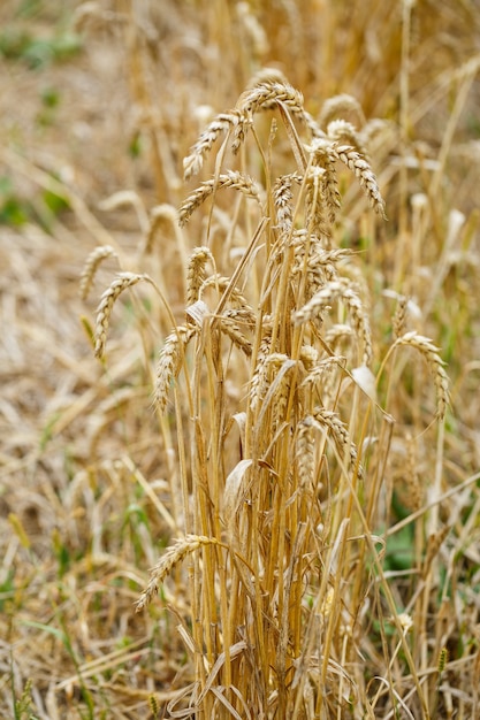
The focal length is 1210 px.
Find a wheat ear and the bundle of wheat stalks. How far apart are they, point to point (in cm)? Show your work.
Wheat ear: pixel (432, 365), depth ≈ 117.9 cm
Bundle of wheat stalks: pixel (282, 428), depth ≈ 115.1 cm
Difference in the image plane ≈ 15.8 cm
Depth difference = 117.9 - 115.1 = 2.8 cm
Distance = √(difference in the image plane² + depth difference²) = √(15.8² + 2.8²) = 16.0 cm
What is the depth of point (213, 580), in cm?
121.1
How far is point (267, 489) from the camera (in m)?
1.218
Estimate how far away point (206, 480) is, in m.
1.200
